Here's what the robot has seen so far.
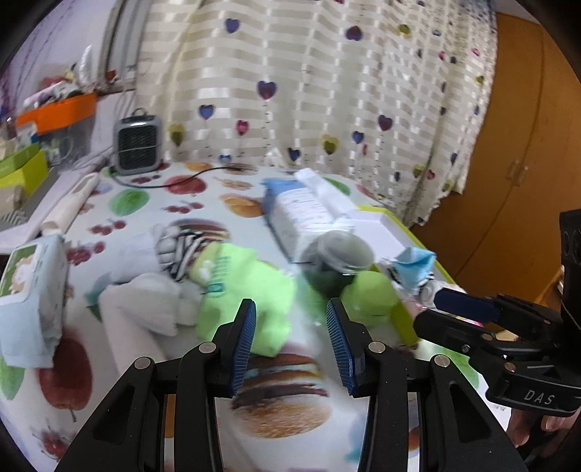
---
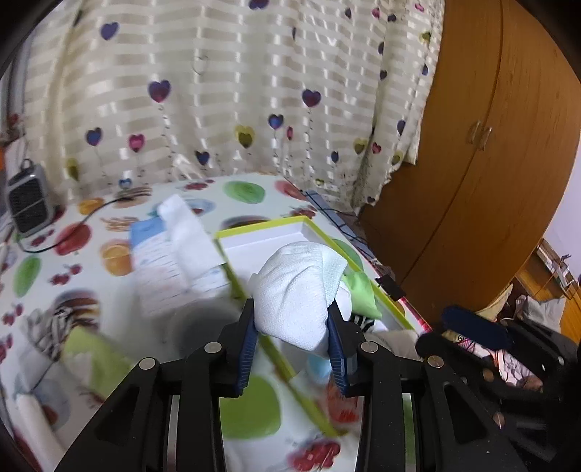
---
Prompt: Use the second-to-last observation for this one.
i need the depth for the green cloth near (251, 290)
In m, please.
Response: 0.208m.

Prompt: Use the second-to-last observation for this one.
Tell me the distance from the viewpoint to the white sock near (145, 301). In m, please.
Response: 0.159m.

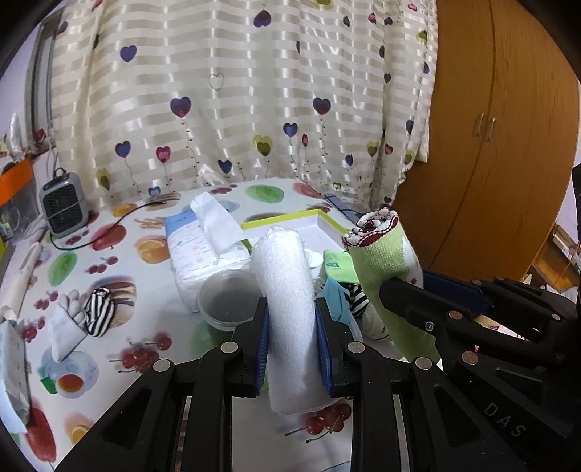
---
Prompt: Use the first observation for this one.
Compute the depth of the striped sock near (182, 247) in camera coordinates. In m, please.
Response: 0.234m.

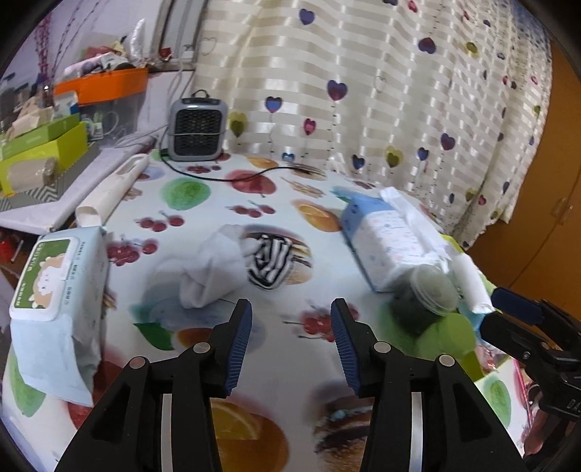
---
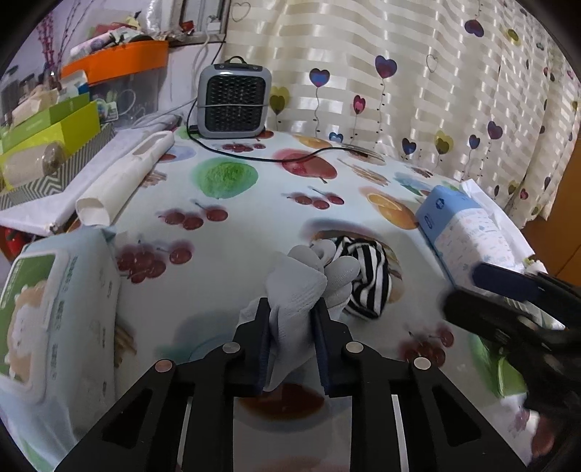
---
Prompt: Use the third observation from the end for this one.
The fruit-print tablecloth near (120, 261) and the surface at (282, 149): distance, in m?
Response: 0.566m.

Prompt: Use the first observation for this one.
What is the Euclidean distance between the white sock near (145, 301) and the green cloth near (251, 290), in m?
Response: 0.100m.

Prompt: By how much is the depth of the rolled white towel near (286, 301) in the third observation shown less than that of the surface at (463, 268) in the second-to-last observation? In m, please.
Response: 0.137m.

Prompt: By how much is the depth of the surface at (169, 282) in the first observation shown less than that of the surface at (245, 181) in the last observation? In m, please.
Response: 0.062m.

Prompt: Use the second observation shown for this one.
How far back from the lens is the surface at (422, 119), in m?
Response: 0.704m.

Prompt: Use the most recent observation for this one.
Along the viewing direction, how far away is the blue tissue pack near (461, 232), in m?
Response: 0.185m.

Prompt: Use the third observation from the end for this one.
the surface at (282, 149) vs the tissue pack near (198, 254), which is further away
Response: The surface at (282, 149).

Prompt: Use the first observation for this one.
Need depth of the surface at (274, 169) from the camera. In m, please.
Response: 0.572m.

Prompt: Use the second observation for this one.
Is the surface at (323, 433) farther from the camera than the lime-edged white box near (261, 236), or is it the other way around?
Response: The lime-edged white box near (261, 236).

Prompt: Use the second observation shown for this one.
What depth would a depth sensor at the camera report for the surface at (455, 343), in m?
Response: 0.086m.

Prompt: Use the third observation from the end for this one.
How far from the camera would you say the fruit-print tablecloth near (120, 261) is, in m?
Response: 0.291m.

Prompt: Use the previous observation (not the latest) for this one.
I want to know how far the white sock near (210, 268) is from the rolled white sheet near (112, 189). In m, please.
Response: 0.222m.

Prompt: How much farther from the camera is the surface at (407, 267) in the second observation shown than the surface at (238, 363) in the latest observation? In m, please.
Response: 0.883m.

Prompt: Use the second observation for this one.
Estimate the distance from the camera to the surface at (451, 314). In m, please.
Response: 0.118m.

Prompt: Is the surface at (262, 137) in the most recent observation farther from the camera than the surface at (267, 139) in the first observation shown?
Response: No.

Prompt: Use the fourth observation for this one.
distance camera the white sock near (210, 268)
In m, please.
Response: 0.176m.

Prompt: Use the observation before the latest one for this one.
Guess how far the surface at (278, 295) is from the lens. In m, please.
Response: 0.229m.

